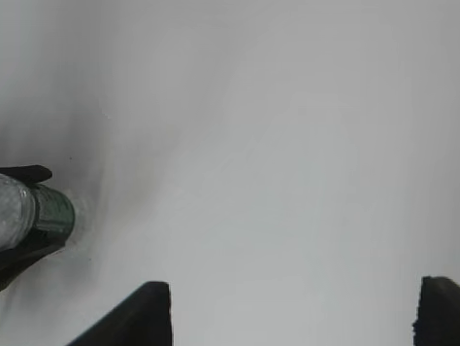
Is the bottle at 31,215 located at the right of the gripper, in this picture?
nope
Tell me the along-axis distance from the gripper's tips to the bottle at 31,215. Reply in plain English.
0.222 meters.
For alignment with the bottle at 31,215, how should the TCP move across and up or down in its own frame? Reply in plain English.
It's 0.187 meters to the left and 0.071 meters down in the gripper's frame.
